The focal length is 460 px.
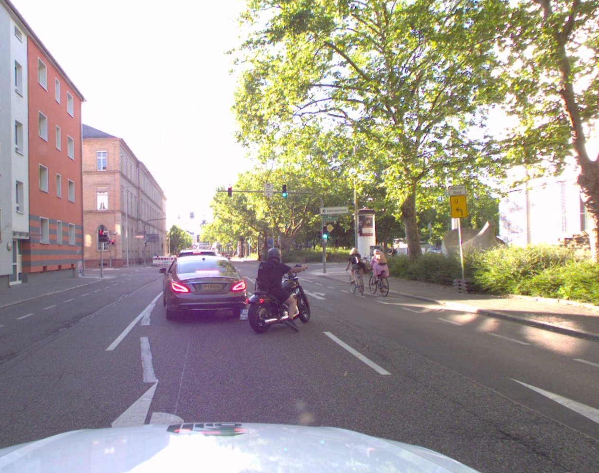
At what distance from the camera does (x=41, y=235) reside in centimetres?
1974

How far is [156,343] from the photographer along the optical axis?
725 cm

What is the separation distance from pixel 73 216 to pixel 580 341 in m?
26.6

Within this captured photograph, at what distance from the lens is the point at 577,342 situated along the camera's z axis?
344 inches

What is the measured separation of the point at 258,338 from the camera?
7.86m

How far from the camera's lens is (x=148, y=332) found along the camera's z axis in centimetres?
828

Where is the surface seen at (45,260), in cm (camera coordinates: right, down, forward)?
(-1341, 124, 2173)

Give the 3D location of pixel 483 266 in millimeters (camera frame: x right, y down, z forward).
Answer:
(5534, 988, 16314)

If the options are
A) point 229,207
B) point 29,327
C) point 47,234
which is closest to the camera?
point 29,327

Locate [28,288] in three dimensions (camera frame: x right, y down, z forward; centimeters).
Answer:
(-1195, 225, 1801)

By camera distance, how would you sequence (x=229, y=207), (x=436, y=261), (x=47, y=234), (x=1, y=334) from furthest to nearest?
1. (x=229, y=207)
2. (x=47, y=234)
3. (x=436, y=261)
4. (x=1, y=334)

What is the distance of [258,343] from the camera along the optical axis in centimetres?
754

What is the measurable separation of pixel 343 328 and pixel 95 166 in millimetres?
43356

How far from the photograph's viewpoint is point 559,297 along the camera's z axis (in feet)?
43.2

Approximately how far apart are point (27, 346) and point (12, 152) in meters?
15.0

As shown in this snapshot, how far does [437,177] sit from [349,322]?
52.9 ft

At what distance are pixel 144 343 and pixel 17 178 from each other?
16055 millimetres

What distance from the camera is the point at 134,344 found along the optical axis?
7227mm

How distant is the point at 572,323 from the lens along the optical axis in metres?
10.3

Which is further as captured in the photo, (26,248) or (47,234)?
(47,234)

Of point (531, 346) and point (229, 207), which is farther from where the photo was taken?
point (229, 207)

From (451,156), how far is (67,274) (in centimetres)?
2250

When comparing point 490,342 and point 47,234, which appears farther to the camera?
point 47,234
